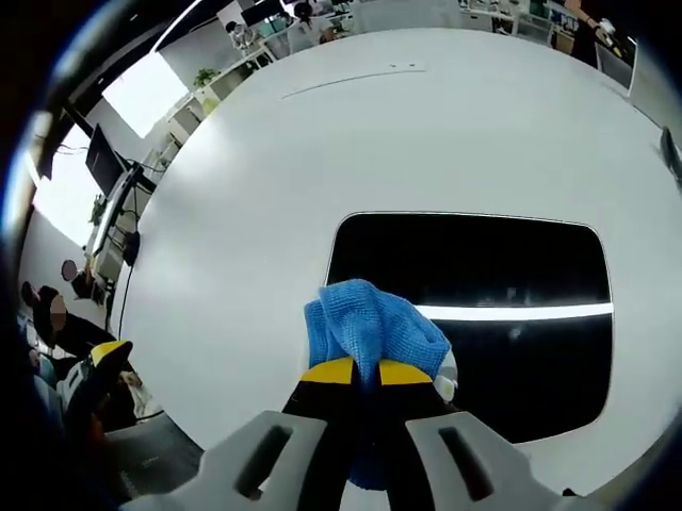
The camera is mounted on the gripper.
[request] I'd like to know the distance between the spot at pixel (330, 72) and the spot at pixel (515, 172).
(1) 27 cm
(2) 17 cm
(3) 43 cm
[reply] 3
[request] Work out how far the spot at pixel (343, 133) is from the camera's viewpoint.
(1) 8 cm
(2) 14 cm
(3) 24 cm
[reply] 3
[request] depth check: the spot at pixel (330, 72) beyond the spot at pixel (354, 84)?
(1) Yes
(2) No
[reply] 1
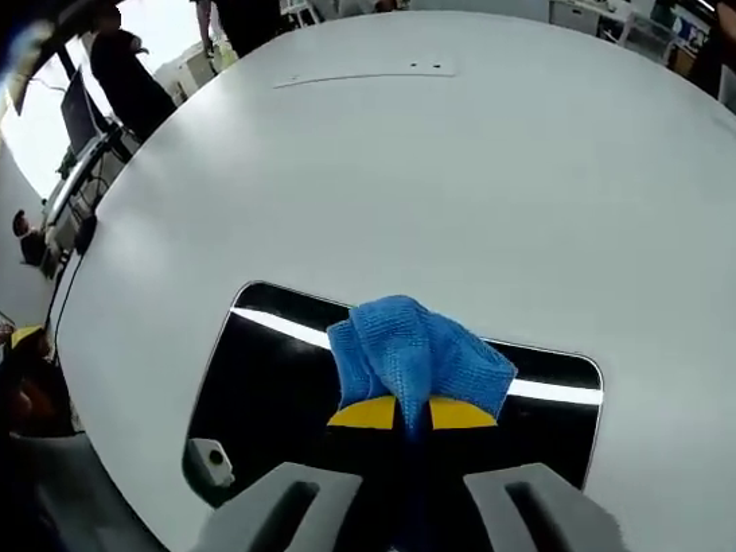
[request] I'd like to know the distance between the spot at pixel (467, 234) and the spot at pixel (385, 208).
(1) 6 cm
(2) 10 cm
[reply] 1
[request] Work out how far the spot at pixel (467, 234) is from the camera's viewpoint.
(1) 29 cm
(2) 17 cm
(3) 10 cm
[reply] 2
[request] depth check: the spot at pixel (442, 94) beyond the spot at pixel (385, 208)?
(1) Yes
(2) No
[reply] 1
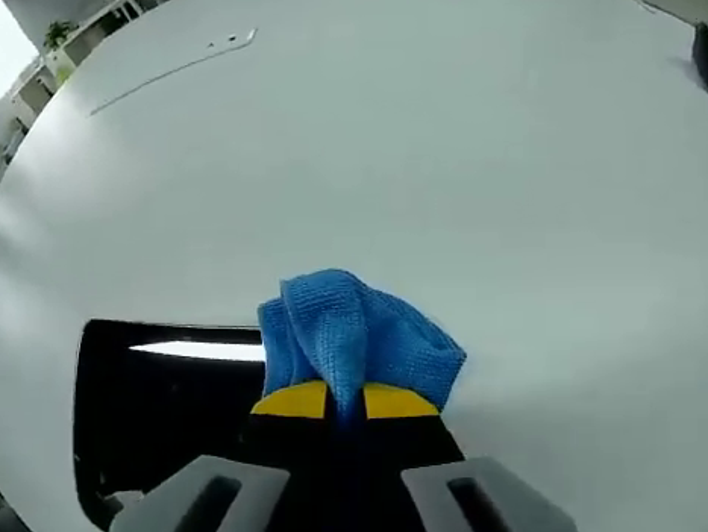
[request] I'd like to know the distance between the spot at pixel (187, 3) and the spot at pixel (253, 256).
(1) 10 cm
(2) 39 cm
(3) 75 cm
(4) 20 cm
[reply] 3
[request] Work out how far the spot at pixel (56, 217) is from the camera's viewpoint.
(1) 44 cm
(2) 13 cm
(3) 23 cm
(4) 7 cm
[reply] 3
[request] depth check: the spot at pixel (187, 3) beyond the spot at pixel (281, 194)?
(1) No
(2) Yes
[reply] 2
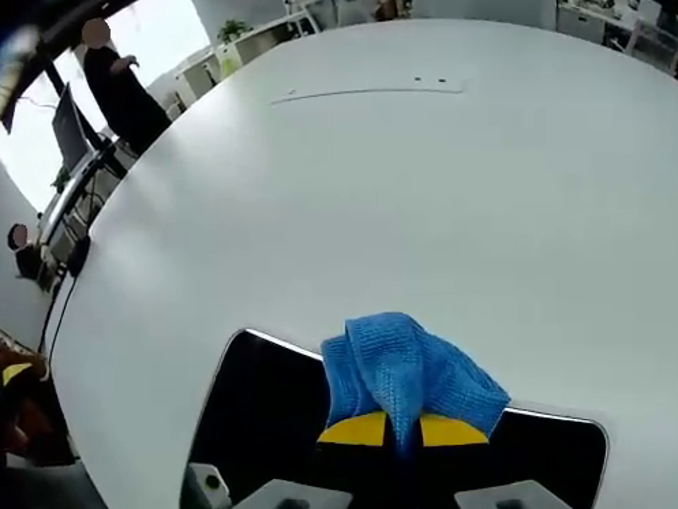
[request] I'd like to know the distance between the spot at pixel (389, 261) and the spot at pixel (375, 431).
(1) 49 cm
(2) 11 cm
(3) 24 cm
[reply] 2
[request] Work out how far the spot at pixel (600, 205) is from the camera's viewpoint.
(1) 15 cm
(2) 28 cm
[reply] 1
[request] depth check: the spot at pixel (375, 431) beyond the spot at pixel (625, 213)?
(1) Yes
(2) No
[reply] 2
